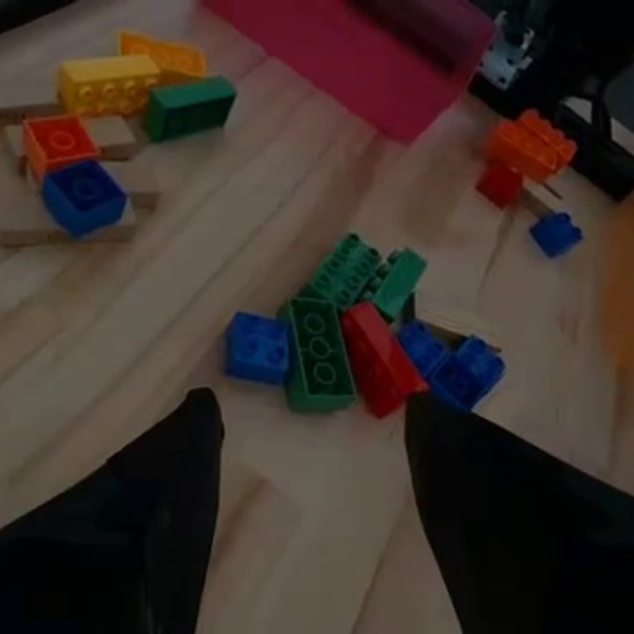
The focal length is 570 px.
### When the blue studded plastic brick at <256, 361> is moved to the pale tan block at <25, 228>, does it go right or left in the photo?
Left.

### The blue studded plastic brick at <256, 361> remains still. In the picture, must the pale tan block at <25, 228> travel down or up to get to it?
Down.

